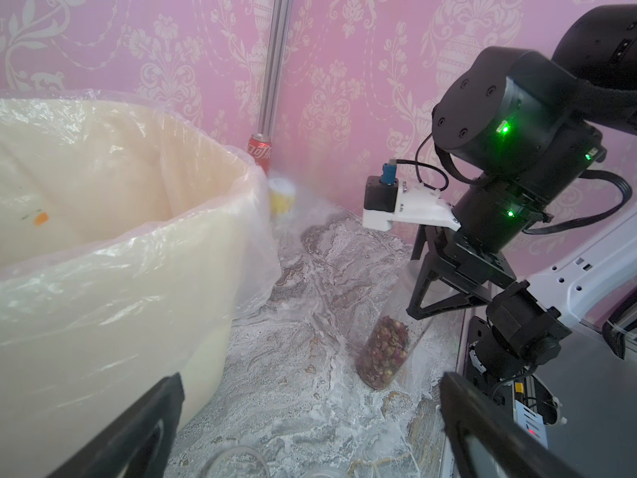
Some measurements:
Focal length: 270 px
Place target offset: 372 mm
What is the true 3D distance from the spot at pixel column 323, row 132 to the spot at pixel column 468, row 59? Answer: Roughly 38.7 centimeters.
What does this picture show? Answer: A black robot arm with green lights holds a clear container of small reddish-brown pieces over a grey marbled surface, beside a large bin lined with a pale plastic bag.
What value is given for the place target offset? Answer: 372 mm
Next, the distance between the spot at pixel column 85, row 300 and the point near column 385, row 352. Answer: Roughly 32.2 centimeters.
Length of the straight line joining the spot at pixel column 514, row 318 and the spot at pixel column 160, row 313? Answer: Roughly 44.5 centimeters.
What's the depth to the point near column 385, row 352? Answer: Roughly 34.8 centimeters.
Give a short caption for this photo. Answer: Robot arm gripping a clear container
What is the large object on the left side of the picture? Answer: It is a bin or container lined with a pale, translucent plastic bag.
